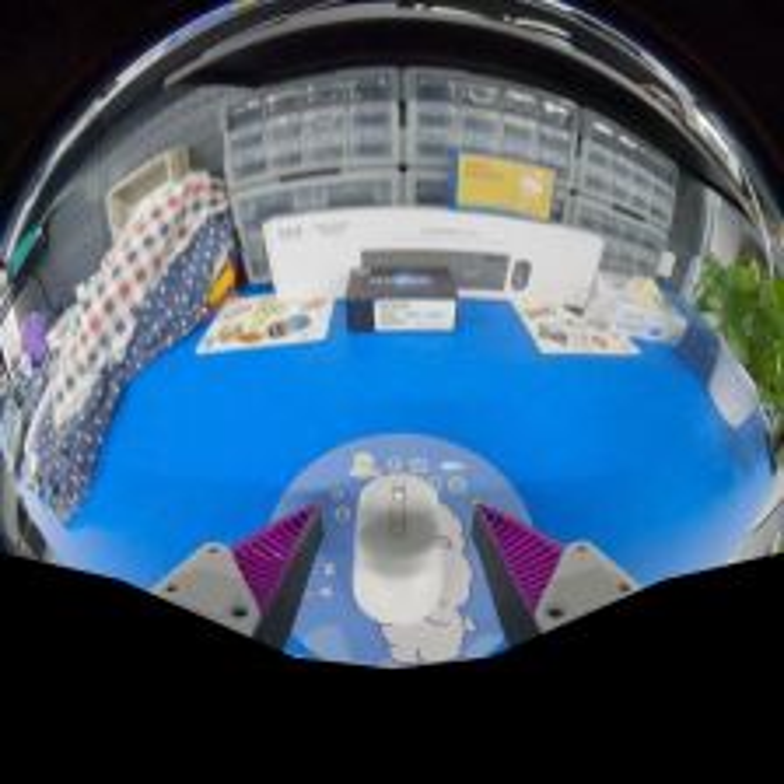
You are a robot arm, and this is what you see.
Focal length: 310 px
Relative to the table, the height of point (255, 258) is 63 mm.
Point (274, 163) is 231 mm above the table.
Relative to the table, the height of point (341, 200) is 149 mm.
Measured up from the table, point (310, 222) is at 133 mm.
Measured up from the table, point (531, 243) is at 107 mm.
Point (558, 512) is 0 mm above the table.
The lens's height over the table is 240 mm.
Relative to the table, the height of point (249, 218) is 141 mm.
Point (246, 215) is 148 mm above the table.
